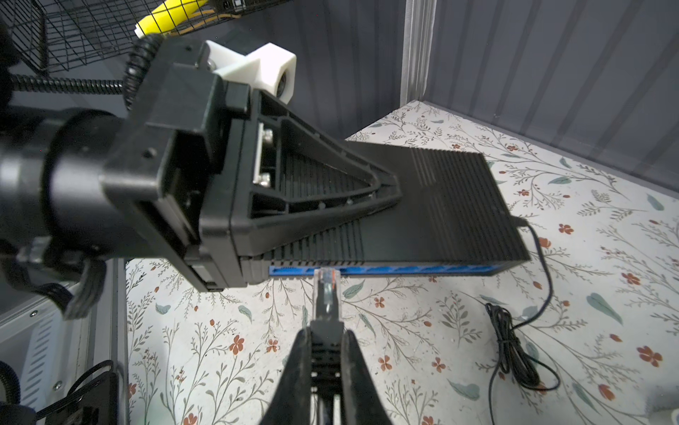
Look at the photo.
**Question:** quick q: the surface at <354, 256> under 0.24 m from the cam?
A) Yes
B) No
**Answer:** A) Yes

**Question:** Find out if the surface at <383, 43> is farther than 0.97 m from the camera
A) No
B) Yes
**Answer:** A) No

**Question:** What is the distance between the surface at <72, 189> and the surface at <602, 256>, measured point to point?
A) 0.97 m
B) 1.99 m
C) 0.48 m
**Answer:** C) 0.48 m

